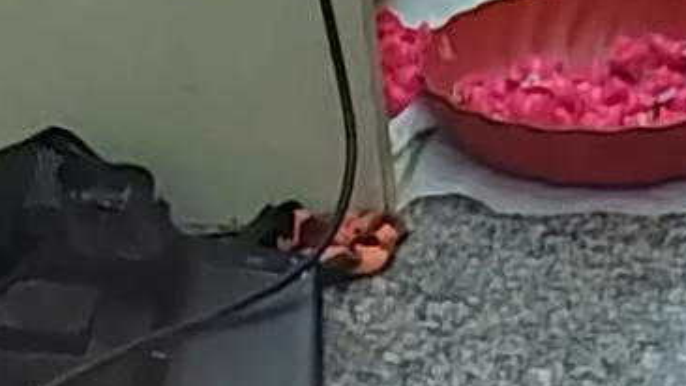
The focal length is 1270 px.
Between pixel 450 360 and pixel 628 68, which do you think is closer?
pixel 450 360

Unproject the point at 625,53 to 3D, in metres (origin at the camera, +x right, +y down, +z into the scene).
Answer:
(0.201, -0.100, 0.904)

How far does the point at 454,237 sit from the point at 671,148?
0.454ft

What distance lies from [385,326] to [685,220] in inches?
7.66

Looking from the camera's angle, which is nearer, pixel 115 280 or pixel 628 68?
pixel 115 280

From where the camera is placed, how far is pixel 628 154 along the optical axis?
0.743 m

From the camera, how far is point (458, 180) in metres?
0.778

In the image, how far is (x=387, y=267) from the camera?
0.722 meters

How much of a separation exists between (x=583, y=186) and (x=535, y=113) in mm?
57

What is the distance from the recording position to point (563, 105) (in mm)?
802

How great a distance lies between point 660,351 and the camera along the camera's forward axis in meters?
0.622

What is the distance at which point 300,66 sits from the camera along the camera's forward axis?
0.899 m

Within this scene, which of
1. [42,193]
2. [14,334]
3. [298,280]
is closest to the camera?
[14,334]

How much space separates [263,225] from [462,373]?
16.6cm

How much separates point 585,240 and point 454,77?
20.5cm

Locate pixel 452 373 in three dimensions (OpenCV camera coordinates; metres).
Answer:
(0.054, 0.090, 0.626)

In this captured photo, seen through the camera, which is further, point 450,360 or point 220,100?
point 220,100

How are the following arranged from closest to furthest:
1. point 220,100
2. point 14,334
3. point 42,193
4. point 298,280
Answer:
point 14,334 < point 298,280 < point 42,193 < point 220,100

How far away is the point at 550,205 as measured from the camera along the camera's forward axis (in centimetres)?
76.2

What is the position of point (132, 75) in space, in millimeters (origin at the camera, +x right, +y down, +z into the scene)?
(-145, -80, 899)

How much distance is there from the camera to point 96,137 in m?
0.948

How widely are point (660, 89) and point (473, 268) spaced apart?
21.7 centimetres

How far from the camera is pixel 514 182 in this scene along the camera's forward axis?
0.776 meters
